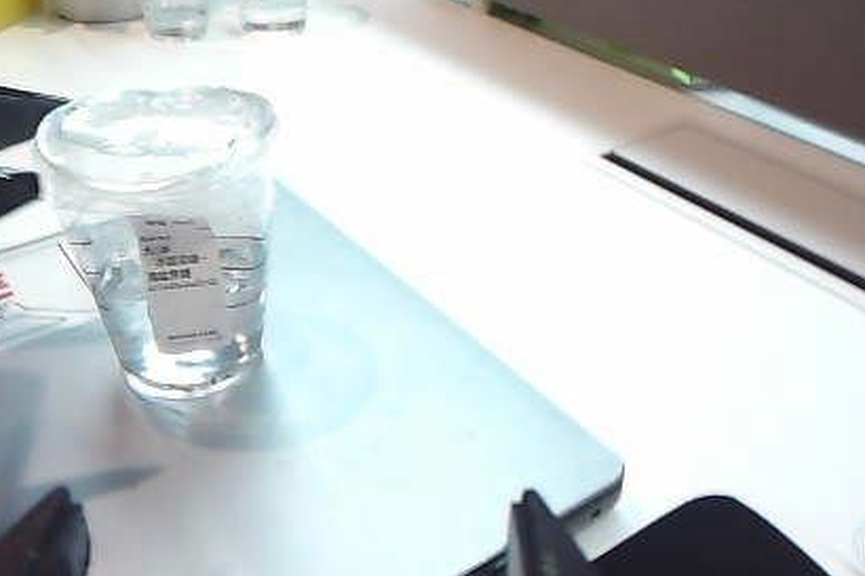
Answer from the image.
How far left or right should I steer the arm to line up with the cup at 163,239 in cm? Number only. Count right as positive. -8.6
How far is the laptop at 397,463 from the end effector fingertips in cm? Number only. 30.8
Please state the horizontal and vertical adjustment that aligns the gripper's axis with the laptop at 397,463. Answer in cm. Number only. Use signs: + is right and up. [0.8, -23.0]
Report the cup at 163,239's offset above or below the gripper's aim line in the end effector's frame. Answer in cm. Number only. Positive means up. -14.6
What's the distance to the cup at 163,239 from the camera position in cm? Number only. 37.9
